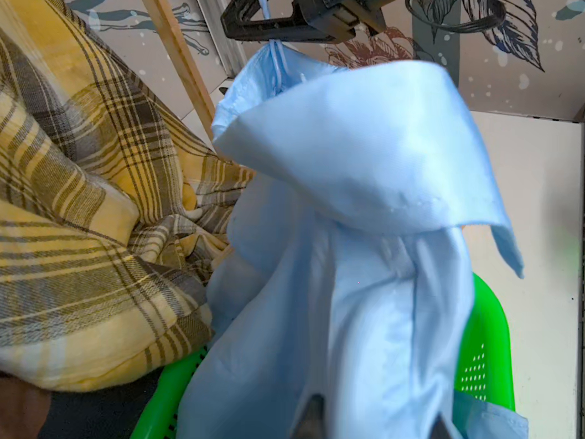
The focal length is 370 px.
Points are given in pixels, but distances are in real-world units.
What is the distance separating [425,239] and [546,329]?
356mm

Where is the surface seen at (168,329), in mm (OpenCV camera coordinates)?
(-75, 65, 263)

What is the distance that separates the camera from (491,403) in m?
0.244

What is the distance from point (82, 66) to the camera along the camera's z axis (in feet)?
1.289

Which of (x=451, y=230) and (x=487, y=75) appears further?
(x=487, y=75)

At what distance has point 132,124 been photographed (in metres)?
0.455

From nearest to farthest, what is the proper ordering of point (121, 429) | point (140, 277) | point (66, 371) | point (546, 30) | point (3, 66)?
point (66, 371), point (140, 277), point (121, 429), point (3, 66), point (546, 30)

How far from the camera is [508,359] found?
252mm

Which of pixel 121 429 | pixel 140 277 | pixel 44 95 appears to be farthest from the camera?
pixel 44 95

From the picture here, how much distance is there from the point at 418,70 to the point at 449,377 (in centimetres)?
7.1

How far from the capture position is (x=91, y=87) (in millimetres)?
409

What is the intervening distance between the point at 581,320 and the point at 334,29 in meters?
0.364

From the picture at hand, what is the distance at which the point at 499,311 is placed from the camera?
0.893ft

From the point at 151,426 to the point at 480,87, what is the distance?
65.7 centimetres

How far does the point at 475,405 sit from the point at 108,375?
8.68 inches

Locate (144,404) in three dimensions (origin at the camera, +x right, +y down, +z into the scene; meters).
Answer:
(-0.102, 0.123, 0.302)

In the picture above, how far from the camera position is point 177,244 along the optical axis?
40.0 centimetres

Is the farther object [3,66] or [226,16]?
[3,66]

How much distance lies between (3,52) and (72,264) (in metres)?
0.199

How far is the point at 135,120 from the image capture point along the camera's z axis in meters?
0.454

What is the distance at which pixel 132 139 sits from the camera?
1.515 ft

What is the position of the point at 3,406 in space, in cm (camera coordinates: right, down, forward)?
(-11.8, 7.3, 18.9)

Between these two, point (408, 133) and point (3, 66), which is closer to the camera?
point (408, 133)
